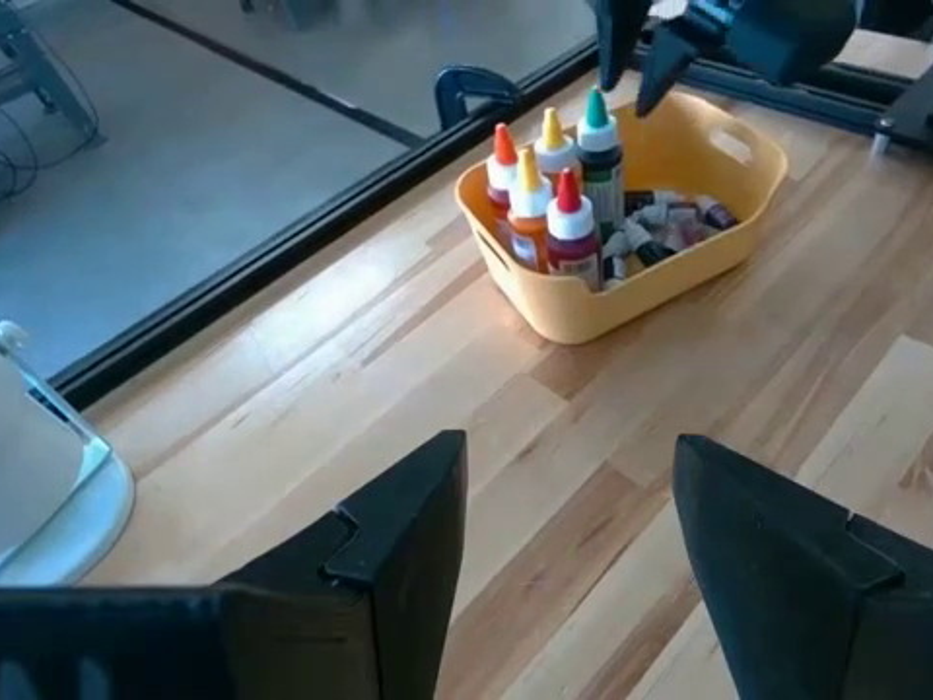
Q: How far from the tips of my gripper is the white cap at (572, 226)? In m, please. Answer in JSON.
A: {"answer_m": 0.285}
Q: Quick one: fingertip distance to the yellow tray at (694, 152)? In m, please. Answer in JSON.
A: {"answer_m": 0.436}
